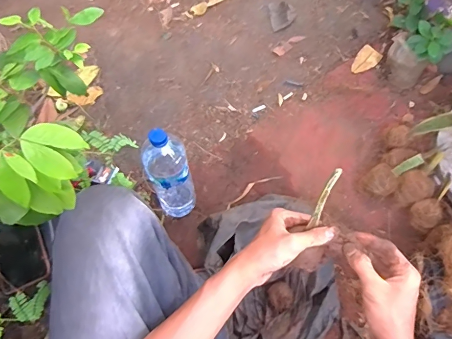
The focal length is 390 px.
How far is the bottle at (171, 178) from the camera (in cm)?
80.0
